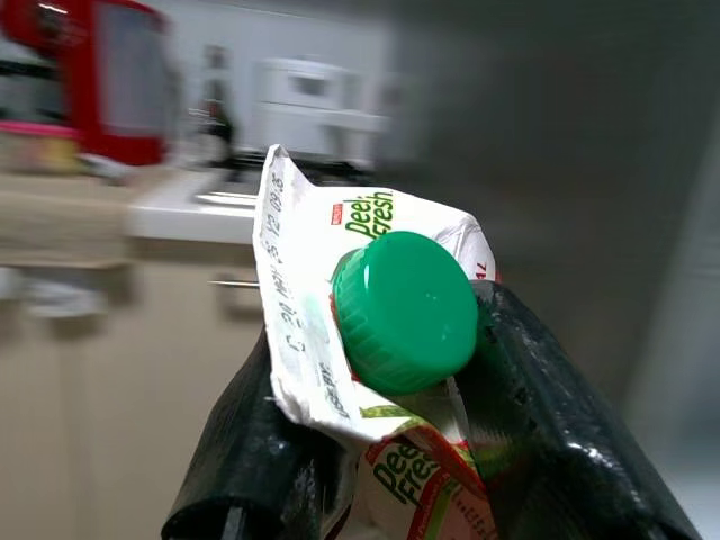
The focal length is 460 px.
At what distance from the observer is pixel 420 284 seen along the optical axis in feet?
0.257

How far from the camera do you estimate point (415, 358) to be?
0.071 meters

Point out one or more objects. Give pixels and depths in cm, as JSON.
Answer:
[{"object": "round green cap", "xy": [405, 309], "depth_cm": 7.5}, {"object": "crumpled white milk carton", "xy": [321, 253], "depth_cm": 9.7}]

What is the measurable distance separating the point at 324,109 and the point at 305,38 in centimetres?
29.3

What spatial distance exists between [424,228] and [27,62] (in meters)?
1.035

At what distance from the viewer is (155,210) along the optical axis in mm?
525

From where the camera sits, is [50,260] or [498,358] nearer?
[498,358]

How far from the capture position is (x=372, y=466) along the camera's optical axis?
91 millimetres

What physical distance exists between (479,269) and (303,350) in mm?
65

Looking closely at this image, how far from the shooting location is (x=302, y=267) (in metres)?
0.086

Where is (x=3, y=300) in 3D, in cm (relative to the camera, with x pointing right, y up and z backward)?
(-42.6, -4.4, -54.3)

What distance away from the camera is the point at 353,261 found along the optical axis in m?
0.080

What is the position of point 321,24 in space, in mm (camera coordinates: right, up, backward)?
(-86, 531, -1002)

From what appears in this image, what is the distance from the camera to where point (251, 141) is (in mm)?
1052

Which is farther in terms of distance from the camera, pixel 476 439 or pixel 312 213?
pixel 312 213

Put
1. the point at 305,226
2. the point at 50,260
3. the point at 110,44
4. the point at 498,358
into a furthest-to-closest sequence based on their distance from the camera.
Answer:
the point at 110,44 → the point at 50,260 → the point at 305,226 → the point at 498,358

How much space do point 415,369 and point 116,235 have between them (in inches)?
20.81

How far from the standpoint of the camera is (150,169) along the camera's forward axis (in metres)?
0.848
